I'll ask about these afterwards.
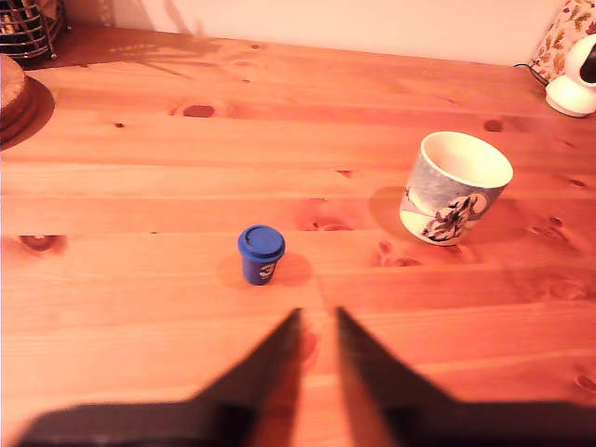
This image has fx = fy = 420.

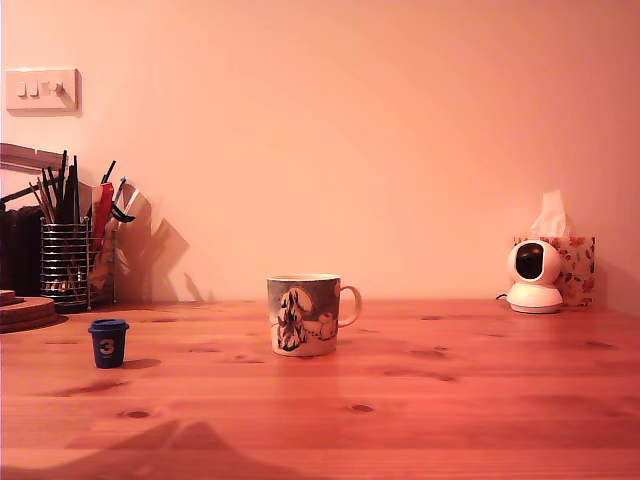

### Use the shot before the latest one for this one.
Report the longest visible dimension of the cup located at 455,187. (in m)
My estimate is 0.112 metres.

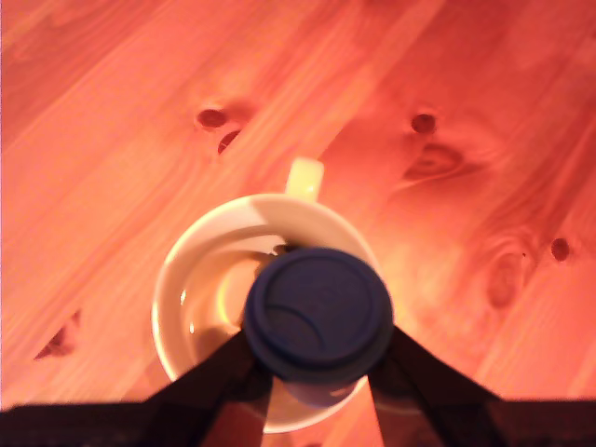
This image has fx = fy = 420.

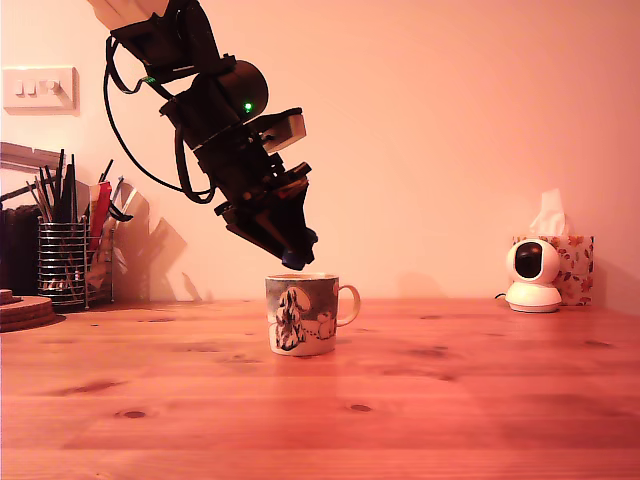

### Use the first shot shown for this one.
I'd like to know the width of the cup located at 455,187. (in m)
The cup located at 455,187: about 0.074 metres.

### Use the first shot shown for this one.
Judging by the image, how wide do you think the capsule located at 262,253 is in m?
Looks like 0.031 metres.

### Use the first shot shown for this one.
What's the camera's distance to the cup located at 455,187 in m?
Roughly 0.358 metres from the viewpoint.

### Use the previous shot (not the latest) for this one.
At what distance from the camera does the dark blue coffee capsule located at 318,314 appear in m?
It's 0.099 metres away.

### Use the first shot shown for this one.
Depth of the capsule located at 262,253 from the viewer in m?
Estimated at 0.311 metres.

